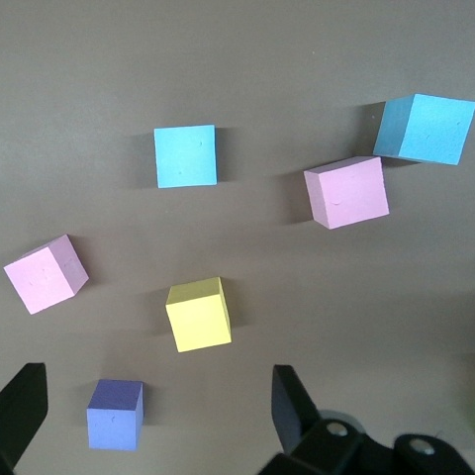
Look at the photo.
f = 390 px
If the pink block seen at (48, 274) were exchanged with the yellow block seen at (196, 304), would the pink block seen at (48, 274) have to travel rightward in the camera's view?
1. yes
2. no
1
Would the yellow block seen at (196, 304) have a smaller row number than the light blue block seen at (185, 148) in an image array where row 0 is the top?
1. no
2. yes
1
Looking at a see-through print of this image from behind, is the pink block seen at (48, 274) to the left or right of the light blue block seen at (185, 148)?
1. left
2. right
2
